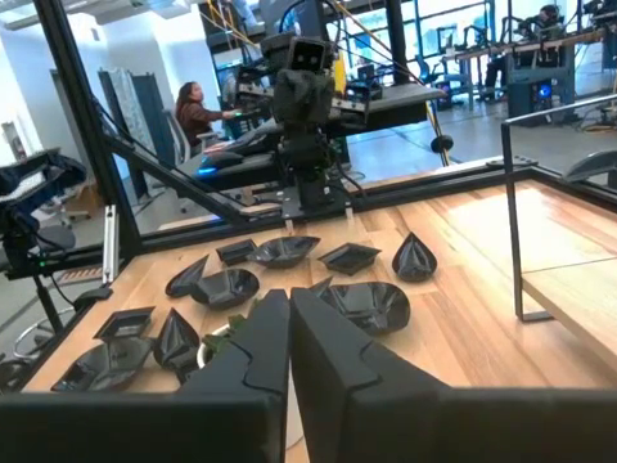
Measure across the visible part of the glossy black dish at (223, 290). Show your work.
True size ≈ 8.1 cm
Edge pixels: (196, 299), (257, 279)
Size in the image = √((257 − 196)² + (299 − 279)²) = 64 px
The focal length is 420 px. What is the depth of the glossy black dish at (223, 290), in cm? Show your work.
Depth = focal length × true size ÷ size in the image = 420 × 8.1 ÷ 64 = 53.2 cm
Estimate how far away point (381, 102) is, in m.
1.00
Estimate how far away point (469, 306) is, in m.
0.41
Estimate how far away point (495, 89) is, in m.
3.88
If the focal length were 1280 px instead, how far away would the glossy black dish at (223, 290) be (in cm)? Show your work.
Depth = focal length × true size ÷ size in the image = 1280 × 8.1 ÷ 64 = 162.0 cm
